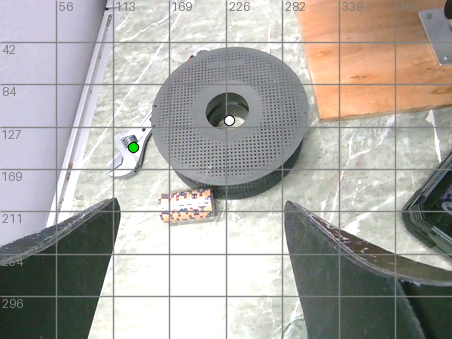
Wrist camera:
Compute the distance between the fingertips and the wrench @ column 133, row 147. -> 0.326 m.
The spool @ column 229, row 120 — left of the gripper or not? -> nope
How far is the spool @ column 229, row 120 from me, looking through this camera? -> That's 0.447 m.
